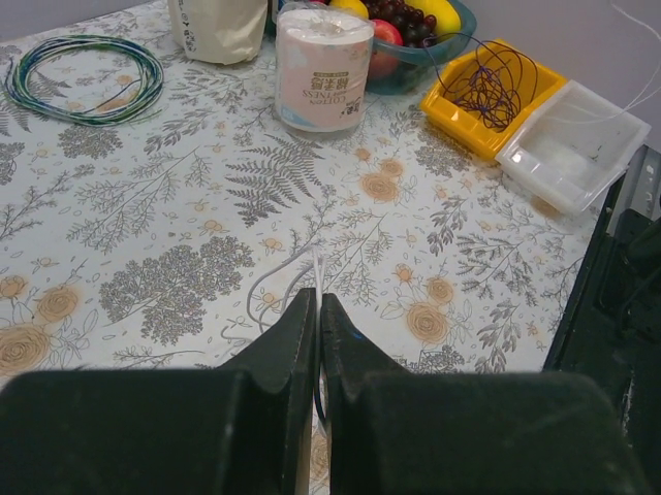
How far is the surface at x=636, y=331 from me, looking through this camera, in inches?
About 16 inches

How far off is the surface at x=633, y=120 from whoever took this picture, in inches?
About 21 inches

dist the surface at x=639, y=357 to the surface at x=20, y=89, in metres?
About 0.71 metres

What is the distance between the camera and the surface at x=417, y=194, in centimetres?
About 47 centimetres

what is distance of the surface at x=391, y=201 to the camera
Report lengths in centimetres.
About 46 centimetres

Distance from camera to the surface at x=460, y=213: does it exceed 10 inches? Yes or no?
Yes

